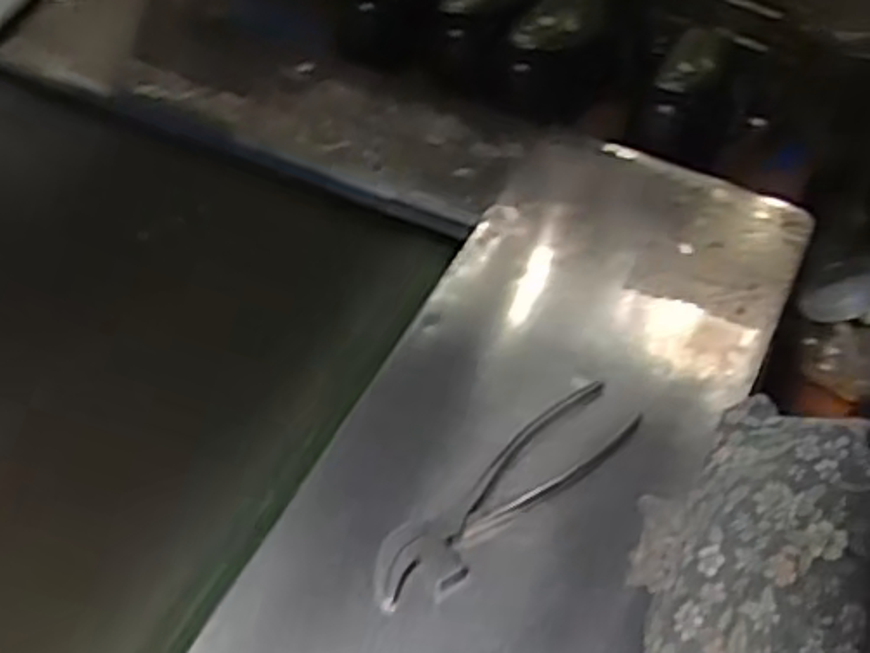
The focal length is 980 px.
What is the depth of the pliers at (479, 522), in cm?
58.8
